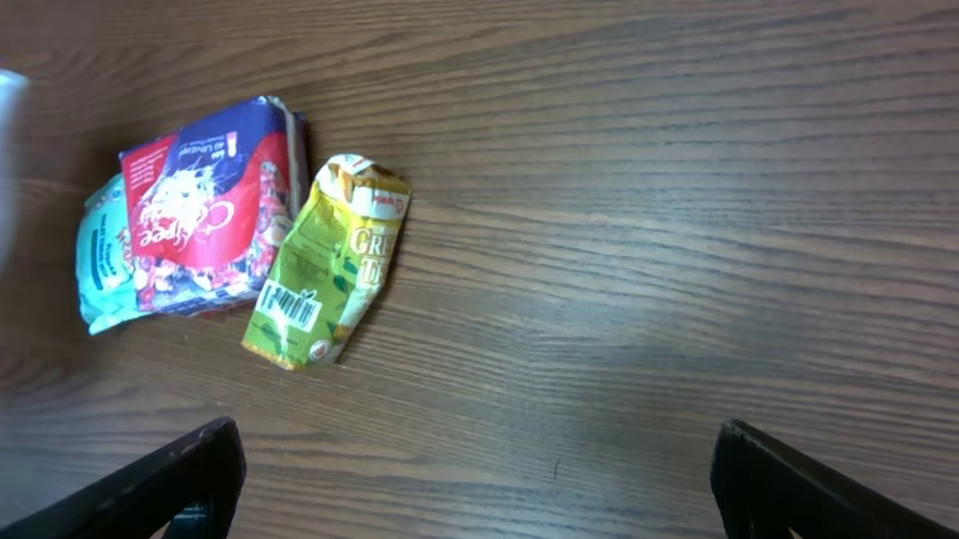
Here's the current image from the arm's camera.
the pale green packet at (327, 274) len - 13.2 centimeters
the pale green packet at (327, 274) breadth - 6.4 centimeters
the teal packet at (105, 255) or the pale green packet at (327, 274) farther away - the teal packet
